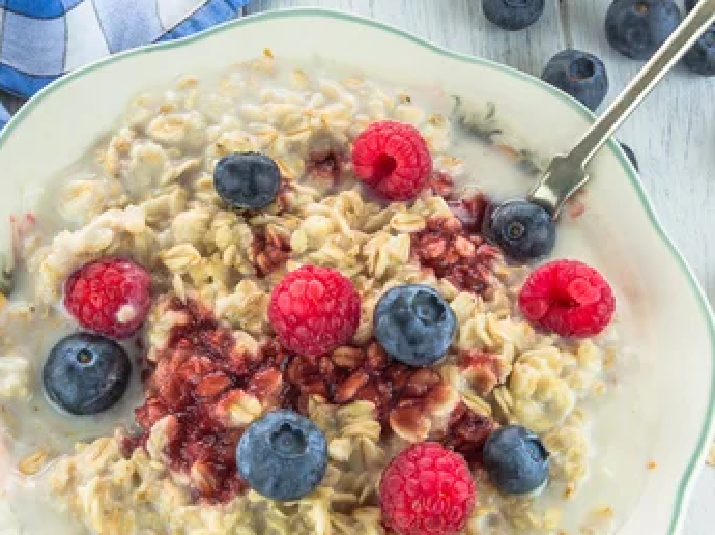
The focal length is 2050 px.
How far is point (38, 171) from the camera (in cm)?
43.7
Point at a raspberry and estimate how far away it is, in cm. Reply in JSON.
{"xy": [568, 299], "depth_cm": 41.7}
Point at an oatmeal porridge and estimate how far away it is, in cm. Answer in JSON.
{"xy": [307, 378], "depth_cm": 40.7}
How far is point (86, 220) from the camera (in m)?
0.43
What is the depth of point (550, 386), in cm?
40.9
